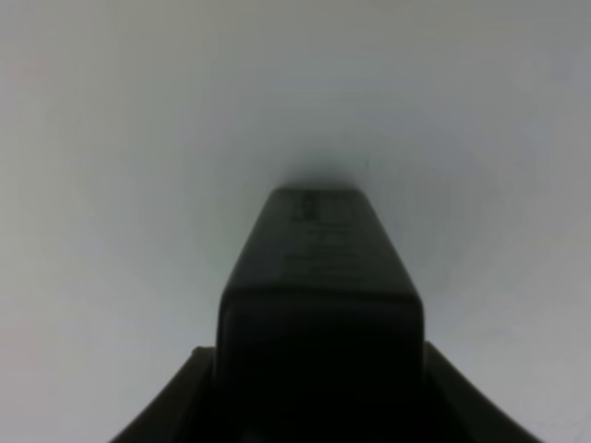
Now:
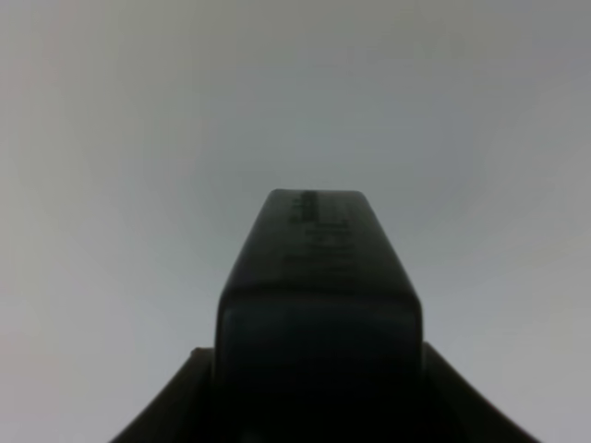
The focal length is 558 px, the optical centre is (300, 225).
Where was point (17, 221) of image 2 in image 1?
out of view
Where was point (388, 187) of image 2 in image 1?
[456, 115]
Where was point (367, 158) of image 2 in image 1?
[428, 70]
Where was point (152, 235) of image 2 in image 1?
[118, 182]
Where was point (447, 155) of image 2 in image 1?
[547, 66]
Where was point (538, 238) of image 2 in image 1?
out of view
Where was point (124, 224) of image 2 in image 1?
[77, 166]
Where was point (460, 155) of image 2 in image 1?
[566, 66]
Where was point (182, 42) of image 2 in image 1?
out of view
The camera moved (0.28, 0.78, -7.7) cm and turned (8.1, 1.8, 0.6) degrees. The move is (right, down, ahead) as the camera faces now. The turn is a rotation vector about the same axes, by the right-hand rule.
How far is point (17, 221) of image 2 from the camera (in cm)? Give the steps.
Same point in image 1: out of view, so can't triangulate
Estimated depth ≈ 25.6 cm
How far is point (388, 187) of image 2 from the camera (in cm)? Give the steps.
Same point in image 1: (456, 115)
Lens distortion: small
Corrected for the turn = (456, 115) rotated by (-8.1, -1.8, -0.6) degrees = (434, 194)
Parallax in x = 434 - 388 = 46 px
Pixels from centre = 434 - 300 = 134 px
Depth = (focal length × move right - pixels from centre × move ahead) / parallax = (558 × 0.28 - 134 × (-7.7)) / 46 = (156.24 - (-1031.8)) / 46 = 1188.04 / 46 = 25.8 cm
